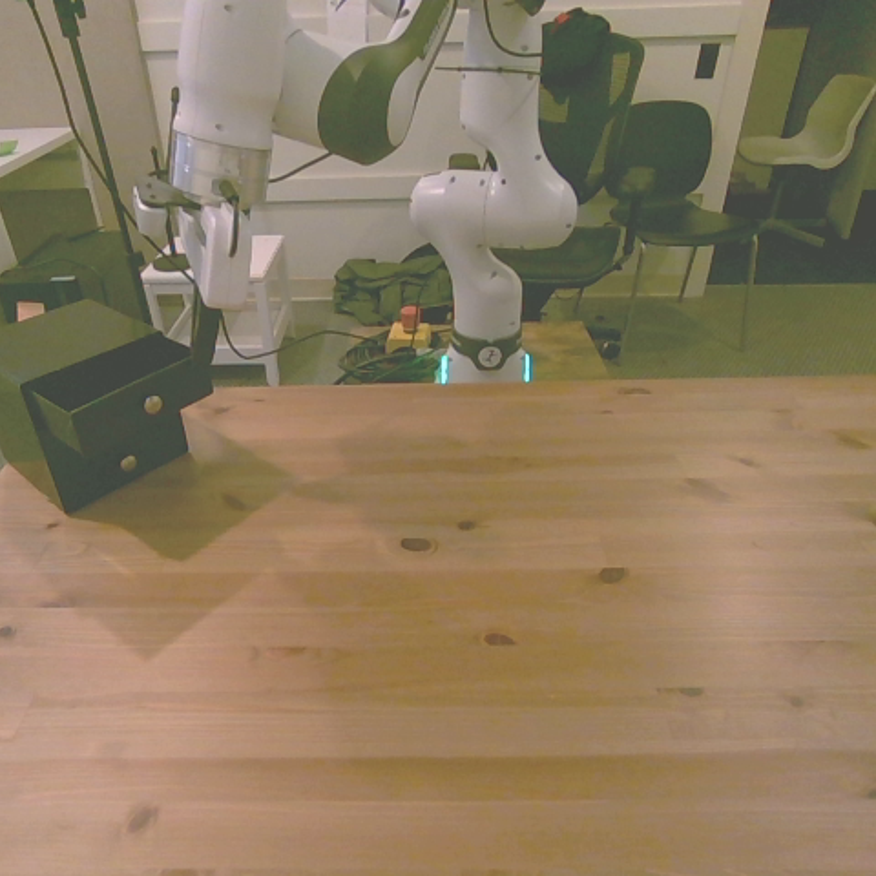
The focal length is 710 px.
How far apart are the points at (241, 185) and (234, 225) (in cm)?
6.5
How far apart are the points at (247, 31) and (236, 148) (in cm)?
8.7
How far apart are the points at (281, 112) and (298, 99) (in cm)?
2.4
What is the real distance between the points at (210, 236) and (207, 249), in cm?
1.3
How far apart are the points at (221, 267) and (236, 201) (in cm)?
5.4
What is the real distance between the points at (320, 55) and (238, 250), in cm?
19.2
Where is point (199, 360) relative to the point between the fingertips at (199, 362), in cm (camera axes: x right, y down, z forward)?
0.3, -0.1, -1.0
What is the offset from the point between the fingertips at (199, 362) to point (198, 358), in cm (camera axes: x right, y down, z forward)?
0.1, -0.2, -1.2
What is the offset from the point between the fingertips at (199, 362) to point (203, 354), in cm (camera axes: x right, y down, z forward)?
0.7, -0.6, -1.3
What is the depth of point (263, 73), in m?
0.580
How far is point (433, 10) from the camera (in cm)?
66.7
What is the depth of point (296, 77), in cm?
62.4
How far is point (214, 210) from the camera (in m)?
0.585
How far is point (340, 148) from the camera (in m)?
0.643
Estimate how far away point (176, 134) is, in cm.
60.5
